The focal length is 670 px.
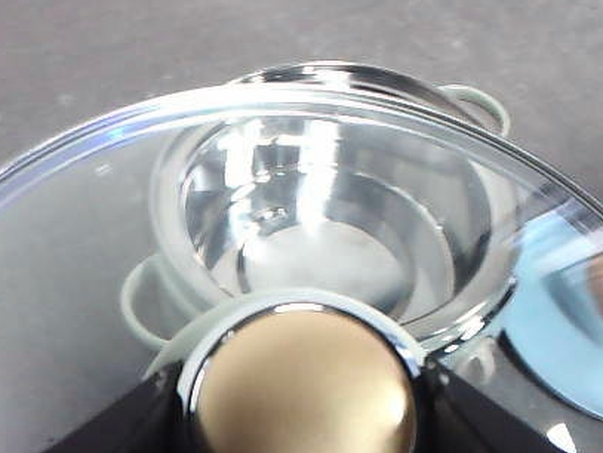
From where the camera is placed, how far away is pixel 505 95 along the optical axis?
2.283 ft

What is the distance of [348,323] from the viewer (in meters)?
0.12

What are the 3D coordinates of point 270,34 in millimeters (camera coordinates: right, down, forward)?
(-34, -209, 738)

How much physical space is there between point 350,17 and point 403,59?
8.9 centimetres

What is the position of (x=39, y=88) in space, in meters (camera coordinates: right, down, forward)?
(-0.260, -0.137, 0.673)

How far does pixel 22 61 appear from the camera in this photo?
0.70 metres

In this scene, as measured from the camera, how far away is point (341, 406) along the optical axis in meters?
0.11

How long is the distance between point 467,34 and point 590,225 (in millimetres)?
624

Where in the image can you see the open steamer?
[319,221]

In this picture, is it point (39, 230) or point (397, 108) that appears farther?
point (39, 230)

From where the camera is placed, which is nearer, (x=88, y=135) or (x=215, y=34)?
(x=88, y=135)

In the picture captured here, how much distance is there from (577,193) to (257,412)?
0.12 metres

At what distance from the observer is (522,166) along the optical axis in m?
0.19

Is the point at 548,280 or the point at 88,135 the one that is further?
the point at 548,280

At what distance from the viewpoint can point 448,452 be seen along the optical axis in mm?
113

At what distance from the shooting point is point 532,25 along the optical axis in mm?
769

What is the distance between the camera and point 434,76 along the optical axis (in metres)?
0.71

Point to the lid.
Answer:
[39,287]

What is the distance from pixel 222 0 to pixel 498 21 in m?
0.31
